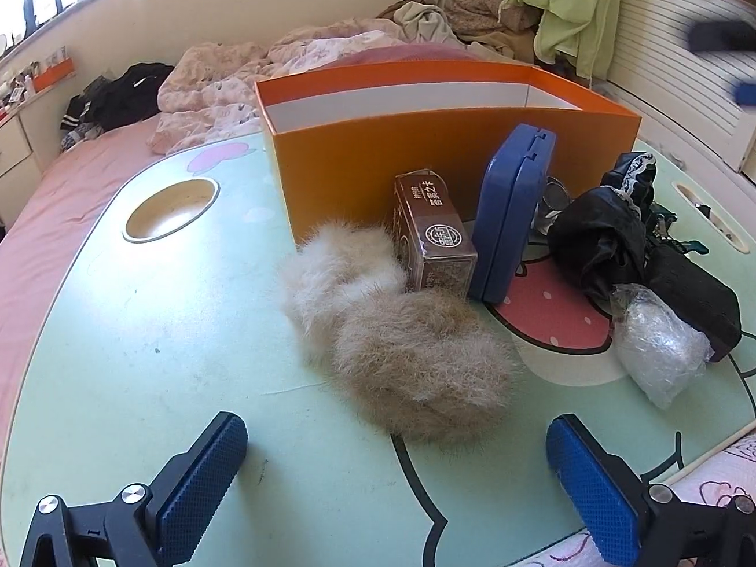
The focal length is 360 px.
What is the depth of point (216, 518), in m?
0.092
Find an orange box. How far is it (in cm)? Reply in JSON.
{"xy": [344, 130], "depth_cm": 12.7}
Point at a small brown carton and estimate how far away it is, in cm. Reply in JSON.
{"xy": [437, 253], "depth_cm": 11.3}
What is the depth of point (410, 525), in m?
0.095
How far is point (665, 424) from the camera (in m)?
0.111
